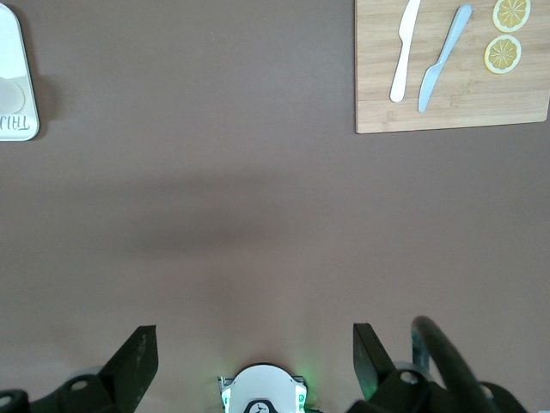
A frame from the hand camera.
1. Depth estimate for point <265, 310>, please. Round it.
69 cm
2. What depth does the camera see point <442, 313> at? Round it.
69 cm
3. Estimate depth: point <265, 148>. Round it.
60 cm
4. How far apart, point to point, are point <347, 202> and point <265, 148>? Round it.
18 cm
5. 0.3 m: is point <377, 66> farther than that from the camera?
yes
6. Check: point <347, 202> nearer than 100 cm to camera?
yes
